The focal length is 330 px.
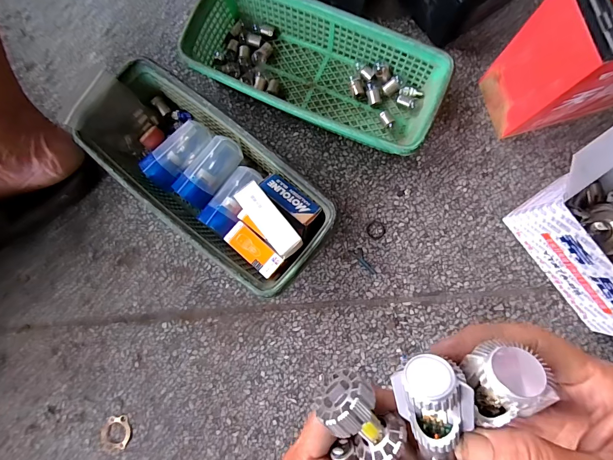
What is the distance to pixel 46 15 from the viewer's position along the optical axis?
1.484ft

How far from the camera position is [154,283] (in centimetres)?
40.5

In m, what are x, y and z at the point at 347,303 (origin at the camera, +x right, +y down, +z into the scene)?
(0.048, 0.086, 0.391)

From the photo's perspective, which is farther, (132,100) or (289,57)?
(289,57)

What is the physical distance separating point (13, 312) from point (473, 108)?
0.613 metres

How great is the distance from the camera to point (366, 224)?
399mm

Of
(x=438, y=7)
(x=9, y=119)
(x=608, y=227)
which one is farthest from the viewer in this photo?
(x=438, y=7)

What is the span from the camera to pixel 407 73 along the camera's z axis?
1.289ft

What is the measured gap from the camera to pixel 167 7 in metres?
0.444

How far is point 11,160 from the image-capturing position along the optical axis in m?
0.350

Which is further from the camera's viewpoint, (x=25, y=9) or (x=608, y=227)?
(x=25, y=9)

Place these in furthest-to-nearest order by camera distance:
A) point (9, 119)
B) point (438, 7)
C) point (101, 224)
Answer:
point (101, 224) > point (438, 7) > point (9, 119)

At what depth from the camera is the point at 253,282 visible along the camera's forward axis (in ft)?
1.086

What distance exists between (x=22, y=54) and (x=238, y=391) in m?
0.524

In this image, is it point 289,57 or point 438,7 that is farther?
point 289,57

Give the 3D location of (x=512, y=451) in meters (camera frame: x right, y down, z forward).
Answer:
(0.090, 0.097, 0.147)

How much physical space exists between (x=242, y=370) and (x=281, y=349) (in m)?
0.051

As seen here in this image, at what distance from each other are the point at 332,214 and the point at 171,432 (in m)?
0.309

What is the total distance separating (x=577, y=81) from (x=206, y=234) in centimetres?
37.9

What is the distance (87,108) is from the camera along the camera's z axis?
0.359 m

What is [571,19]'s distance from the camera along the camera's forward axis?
10.28 inches

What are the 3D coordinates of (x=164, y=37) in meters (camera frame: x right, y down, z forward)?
(-0.187, -0.253, 0.439)

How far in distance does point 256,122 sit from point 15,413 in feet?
1.476
